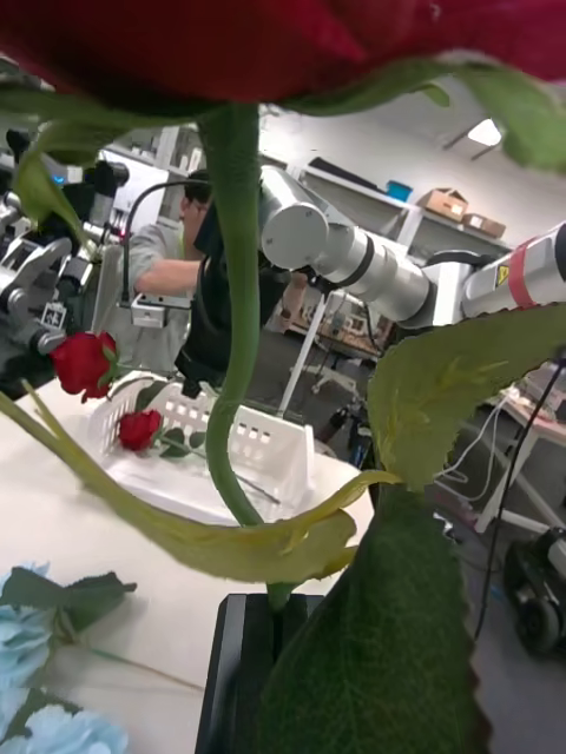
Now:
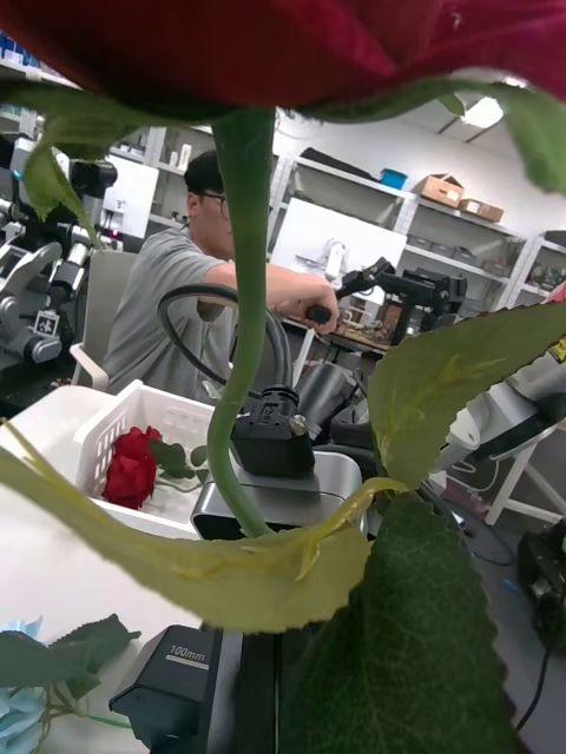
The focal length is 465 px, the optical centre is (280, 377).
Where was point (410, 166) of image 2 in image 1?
[416, 180]
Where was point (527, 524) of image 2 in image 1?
[516, 534]
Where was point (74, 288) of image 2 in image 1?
[82, 283]
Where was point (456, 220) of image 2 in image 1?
[460, 235]
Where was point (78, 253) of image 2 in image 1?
[87, 250]
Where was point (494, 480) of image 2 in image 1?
[485, 489]
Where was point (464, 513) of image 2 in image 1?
[453, 519]
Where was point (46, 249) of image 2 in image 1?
[57, 244]
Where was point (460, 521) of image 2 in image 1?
[449, 527]
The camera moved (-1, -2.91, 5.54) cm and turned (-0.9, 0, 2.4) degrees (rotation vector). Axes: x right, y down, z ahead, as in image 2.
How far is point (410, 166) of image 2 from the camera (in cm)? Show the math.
Same point in image 1: (416, 180)
Lens distortion: small
Corrected for the turn = (416, 180) rotated by (0.9, 0, -2.4) degrees = (408, 166)
Disparity in x = 408 - 410 = -2 px, too small to triangulate
Depth by eye ≈ 555.1 cm
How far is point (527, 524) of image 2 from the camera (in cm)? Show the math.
Same point in image 1: (516, 534)
Lens distortion: small
Corrected for the turn = (516, 534) rotated by (0.9, 0, -2.4) degrees = (521, 516)
Disparity in y = 516 - 524 = -8 px, too small to triangulate
Depth by eye ≈ 279.4 cm
